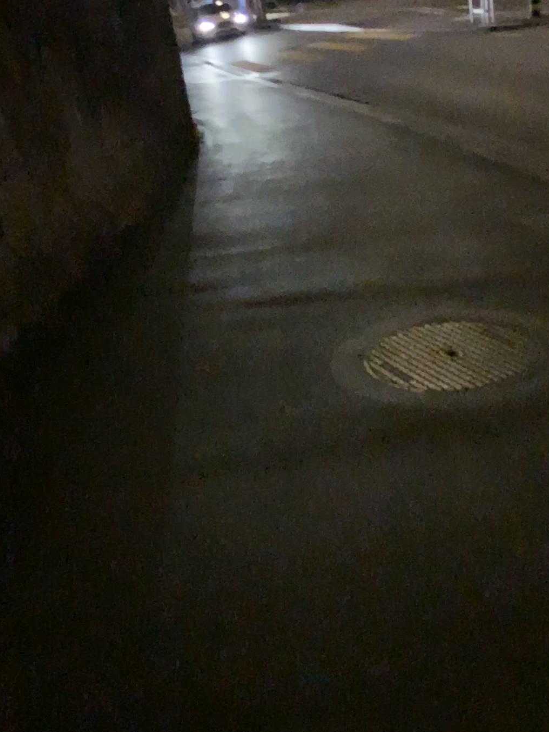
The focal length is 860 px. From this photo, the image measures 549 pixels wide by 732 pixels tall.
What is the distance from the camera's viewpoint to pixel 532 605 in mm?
2056

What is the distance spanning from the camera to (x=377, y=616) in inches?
82.8

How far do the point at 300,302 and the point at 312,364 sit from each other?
751 mm

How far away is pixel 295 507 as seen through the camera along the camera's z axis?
2.59 m

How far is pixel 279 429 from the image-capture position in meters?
3.07

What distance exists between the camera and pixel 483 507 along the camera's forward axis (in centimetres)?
246

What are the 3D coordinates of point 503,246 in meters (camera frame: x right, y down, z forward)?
(1.27, -0.67, 4.67)

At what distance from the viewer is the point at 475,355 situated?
3436 mm

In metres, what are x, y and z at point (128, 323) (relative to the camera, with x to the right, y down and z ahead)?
(-0.73, -0.21, 4.28)

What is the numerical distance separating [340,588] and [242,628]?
27 cm

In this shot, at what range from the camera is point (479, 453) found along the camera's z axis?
2.75 meters

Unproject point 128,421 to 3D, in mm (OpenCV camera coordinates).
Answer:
(-556, 209, 3296)

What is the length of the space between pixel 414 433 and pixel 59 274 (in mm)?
2621

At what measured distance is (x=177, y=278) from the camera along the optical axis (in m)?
4.85

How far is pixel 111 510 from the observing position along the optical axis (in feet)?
8.92
